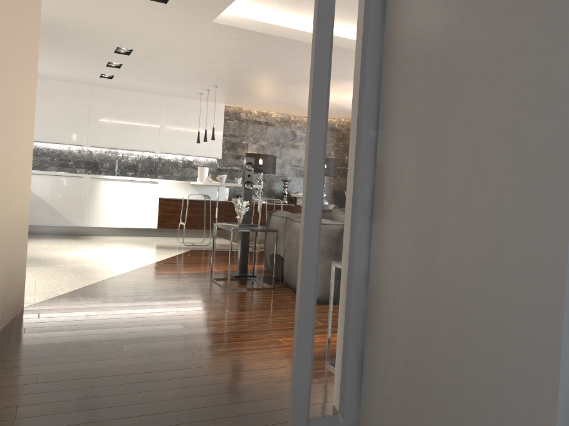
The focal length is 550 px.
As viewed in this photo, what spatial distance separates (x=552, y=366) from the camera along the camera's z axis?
1.06m

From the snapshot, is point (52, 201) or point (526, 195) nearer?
point (526, 195)

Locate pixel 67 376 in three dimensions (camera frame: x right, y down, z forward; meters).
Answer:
(-1.00, 0.76, 2.74)

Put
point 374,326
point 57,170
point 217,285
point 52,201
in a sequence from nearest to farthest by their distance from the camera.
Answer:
point 374,326 < point 217,285 < point 52,201 < point 57,170

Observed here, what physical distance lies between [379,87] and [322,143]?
0.33 m

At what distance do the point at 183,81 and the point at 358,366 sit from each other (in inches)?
284

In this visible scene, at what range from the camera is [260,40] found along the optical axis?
19.2 ft

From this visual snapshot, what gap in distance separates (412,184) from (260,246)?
759 cm

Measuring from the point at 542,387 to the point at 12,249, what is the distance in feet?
11.1

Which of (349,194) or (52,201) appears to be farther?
(52,201)

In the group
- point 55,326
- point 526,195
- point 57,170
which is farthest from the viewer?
point 57,170

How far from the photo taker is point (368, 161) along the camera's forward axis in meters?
2.08

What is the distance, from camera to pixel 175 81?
8603 mm

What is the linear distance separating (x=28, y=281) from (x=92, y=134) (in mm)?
5081

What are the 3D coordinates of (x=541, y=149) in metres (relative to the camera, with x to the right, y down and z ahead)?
(0.55, -0.14, 1.12)

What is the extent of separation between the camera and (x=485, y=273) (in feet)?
4.29

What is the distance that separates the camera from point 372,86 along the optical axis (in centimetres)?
207

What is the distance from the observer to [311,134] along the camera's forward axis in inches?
78.2

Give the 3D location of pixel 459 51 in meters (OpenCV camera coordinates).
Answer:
(0.49, -0.45, 1.49)

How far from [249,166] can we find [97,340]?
2.98 m

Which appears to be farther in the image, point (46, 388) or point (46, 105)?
point (46, 105)

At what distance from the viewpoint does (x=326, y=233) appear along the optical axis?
6.72ft

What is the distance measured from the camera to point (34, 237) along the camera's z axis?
8.82 meters
